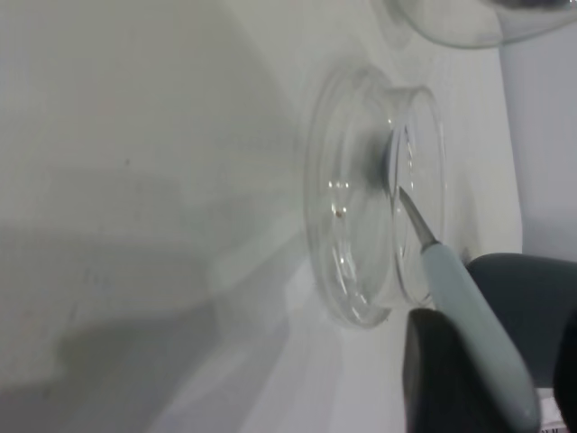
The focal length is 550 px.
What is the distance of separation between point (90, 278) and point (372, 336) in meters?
0.152

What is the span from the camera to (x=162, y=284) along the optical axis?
0.367 ft

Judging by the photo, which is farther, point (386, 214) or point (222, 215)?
point (386, 214)

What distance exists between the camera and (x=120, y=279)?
0.102 metres

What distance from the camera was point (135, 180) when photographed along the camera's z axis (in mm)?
104

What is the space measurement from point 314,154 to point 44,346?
0.341 ft

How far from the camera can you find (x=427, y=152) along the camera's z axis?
0.304 metres

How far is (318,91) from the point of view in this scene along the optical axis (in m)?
0.173

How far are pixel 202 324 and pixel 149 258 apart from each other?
2.4 centimetres

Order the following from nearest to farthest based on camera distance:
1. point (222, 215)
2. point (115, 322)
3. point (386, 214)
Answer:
point (115, 322) → point (222, 215) → point (386, 214)

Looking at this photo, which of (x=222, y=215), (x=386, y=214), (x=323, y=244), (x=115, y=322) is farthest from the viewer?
(x=386, y=214)

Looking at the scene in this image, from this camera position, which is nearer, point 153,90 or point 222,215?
point 153,90

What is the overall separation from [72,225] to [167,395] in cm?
4.4

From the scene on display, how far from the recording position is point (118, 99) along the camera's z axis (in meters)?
0.099

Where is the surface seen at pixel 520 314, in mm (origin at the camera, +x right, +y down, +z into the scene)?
(146, 59, 360)

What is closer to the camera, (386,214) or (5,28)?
(5,28)

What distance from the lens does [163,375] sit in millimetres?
114

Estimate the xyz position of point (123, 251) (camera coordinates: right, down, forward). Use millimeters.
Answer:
(-31, 5, 102)

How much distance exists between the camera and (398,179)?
0.255 m

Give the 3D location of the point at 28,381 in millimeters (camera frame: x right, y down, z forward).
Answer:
(-41, 24, 86)

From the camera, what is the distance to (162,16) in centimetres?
10.9

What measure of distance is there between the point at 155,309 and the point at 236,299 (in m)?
0.029
